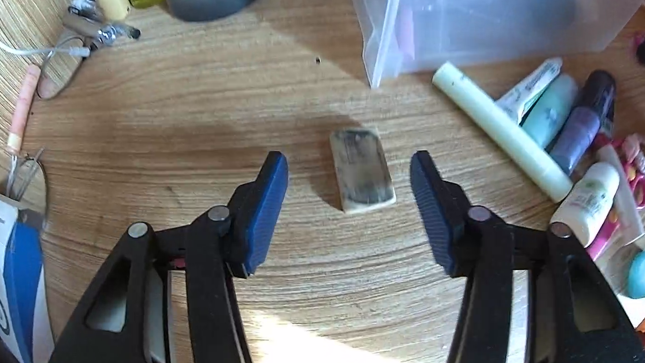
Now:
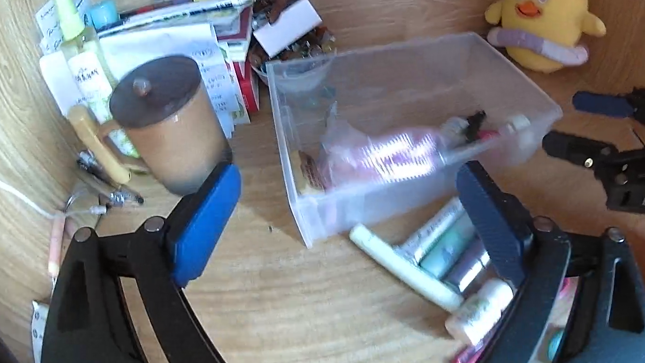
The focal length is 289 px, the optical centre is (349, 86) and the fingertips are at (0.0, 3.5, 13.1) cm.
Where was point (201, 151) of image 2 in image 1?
out of view
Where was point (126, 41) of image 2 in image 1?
out of view
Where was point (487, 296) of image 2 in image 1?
[601, 179]
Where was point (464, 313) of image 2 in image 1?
[579, 197]
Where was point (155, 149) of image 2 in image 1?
out of view
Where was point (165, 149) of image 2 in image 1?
out of view
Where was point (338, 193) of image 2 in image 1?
out of view
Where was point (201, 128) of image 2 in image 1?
out of view
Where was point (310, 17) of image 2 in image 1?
out of view
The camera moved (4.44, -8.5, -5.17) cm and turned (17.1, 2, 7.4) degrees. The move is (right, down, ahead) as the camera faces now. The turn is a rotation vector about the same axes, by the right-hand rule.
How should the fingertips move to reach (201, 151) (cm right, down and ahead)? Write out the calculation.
In image 1: out of view, so can't triangulate
Depth by eye ≈ 22.0 cm
Right of the camera ≈ -12.7 cm
Down from the camera ≈ 5.6 cm
From the fingertips = (right, down, depth) - fingertips = (-12.7, 5.6, 22.0) - (0.0, 3.5, 13.1) = (-12.7, 2.1, 8.9) cm
Would closing now pinch that exact spot? no
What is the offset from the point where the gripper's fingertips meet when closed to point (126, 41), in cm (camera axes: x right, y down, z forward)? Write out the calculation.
In image 1: out of view, so can't triangulate
Depth by eye ≈ 19.6 cm
Right of the camera ≈ -19.6 cm
Down from the camera ≈ -3.9 cm
From the fingertips = (right, down, depth) - fingertips = (-19.6, -3.9, 19.6) - (0.0, 3.5, 13.1) = (-19.6, -7.4, 6.5) cm
Would closing now pinch that exact spot? no
